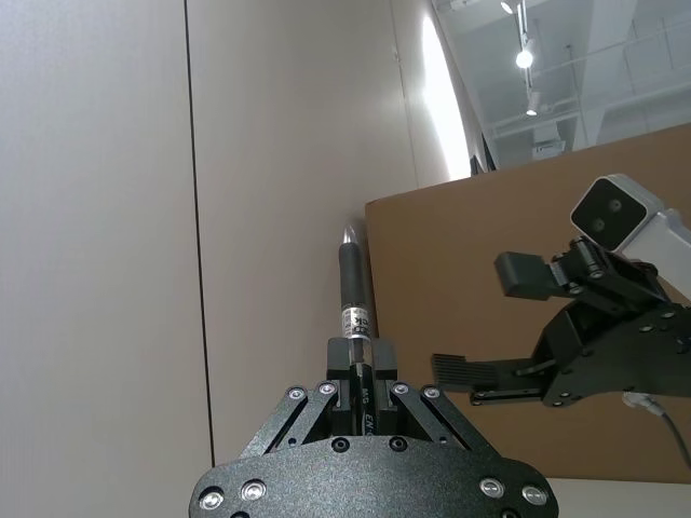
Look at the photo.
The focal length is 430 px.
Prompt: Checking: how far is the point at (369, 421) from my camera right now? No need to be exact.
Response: 0.15 metres from the camera.

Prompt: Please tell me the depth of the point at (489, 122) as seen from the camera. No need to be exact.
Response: That's 4.39 metres.

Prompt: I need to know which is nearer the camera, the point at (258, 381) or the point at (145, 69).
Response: The point at (145, 69) is the nearer one.

